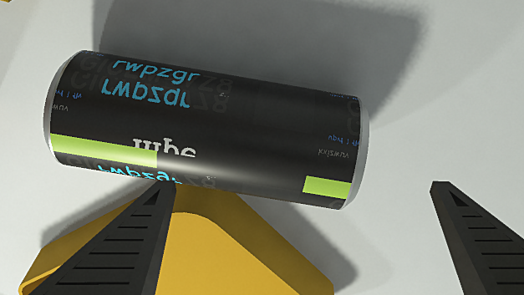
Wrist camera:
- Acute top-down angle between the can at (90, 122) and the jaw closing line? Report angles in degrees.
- 8°.
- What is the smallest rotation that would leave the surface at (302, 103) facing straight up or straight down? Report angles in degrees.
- 83°.
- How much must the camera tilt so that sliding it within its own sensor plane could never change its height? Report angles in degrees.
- 43°.
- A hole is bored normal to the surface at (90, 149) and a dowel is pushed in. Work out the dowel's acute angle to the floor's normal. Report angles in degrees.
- 4°.
